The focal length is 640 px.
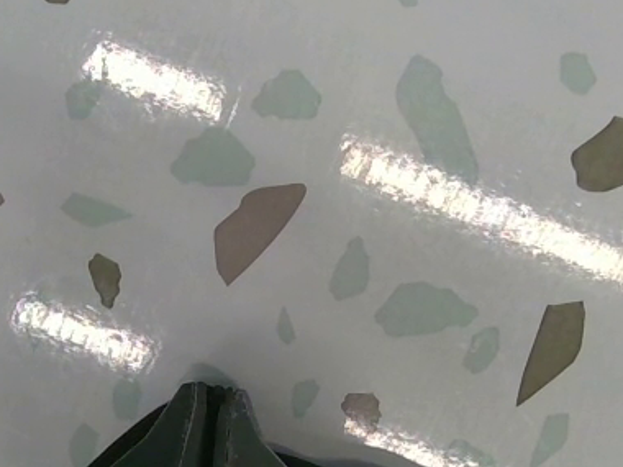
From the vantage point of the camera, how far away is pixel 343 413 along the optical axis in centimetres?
15.0

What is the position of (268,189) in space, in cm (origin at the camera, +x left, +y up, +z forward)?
(1.0, 1.0, 14.3)

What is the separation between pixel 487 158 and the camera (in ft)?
0.477

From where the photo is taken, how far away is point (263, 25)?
0.140m

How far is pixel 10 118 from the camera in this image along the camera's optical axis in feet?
0.454

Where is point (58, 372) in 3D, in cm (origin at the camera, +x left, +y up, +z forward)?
(6.0, -3.3, 14.5)

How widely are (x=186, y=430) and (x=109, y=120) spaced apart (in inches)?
2.80

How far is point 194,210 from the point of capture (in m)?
0.143

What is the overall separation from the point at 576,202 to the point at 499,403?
0.160 ft

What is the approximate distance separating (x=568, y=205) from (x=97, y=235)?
0.105 m

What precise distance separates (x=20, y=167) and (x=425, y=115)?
0.090 metres

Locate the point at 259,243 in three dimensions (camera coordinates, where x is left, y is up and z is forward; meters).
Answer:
(0.012, -0.002, 0.144)

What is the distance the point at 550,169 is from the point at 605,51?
0.026 metres

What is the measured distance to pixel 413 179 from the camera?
0.145 m

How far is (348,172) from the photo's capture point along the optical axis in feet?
0.472

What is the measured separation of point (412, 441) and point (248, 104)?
87mm

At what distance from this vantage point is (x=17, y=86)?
138 mm

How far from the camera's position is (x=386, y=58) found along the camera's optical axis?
14.2cm
